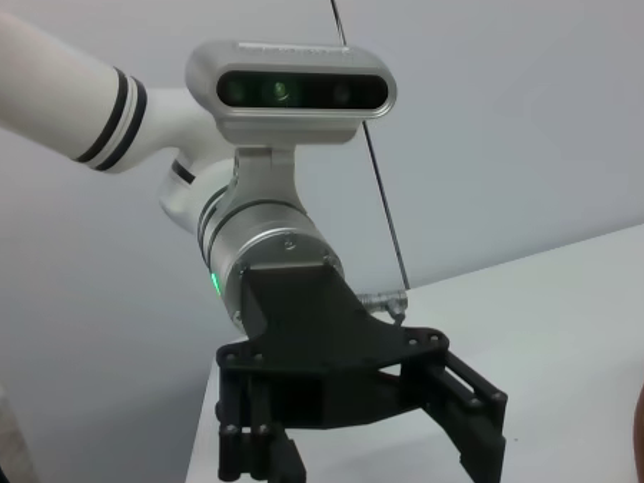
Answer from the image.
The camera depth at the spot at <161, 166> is 790 mm.
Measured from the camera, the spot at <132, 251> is 805 mm away.
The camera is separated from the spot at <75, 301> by 813 mm.
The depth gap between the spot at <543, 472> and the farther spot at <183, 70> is 320 mm.
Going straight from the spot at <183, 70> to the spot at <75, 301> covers 232 mm.
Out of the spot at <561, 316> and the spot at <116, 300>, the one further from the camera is the spot at <116, 300>.
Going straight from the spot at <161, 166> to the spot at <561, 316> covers 376 mm.
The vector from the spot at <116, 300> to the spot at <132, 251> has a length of 49 mm.
